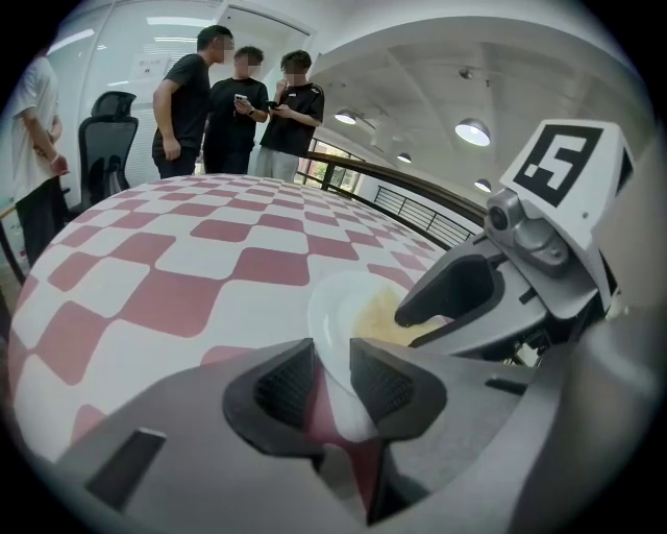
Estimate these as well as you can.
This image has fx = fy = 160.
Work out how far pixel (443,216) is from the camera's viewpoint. 4432 millimeters.
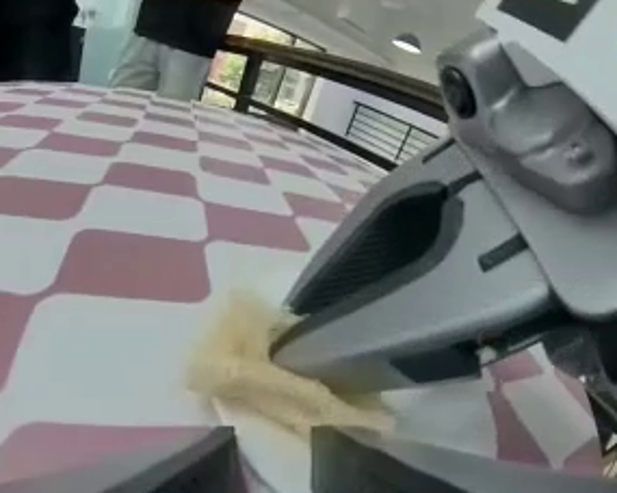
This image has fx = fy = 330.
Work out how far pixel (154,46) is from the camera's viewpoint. 1176 millimeters.
